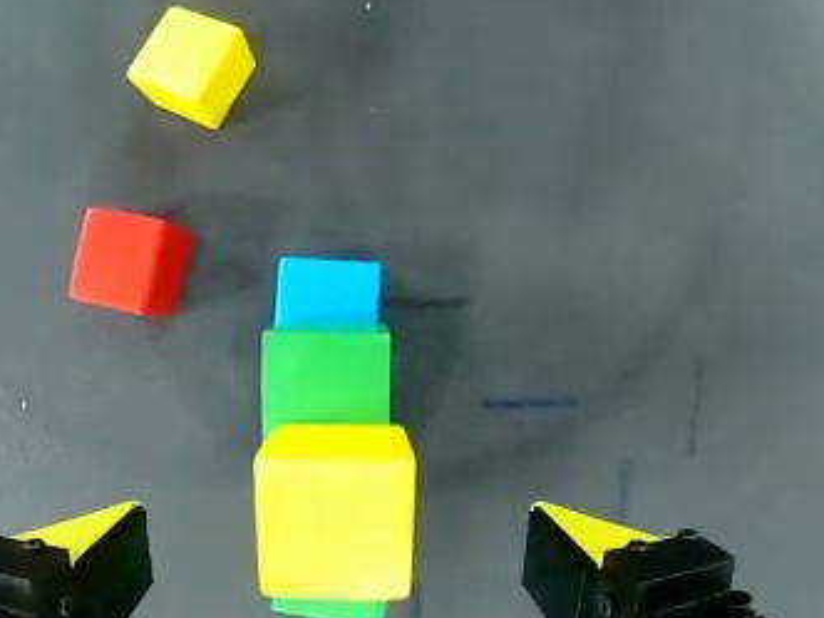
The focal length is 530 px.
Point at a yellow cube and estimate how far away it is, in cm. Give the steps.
Location: (336, 482)
Endpoints: (256, 512), (413, 512)
Size in the image = 413 − 256 = 157 px
Physical size ≈ 2.9 cm
Distance from the camera = focal length × physical size ÷ size in the image = 530 × 2.9 ÷ 157 = 9.8 cm
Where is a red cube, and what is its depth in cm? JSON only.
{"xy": [132, 256], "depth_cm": 15.3}
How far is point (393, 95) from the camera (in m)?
0.177
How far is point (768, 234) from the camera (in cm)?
17.4
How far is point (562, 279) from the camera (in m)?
0.178
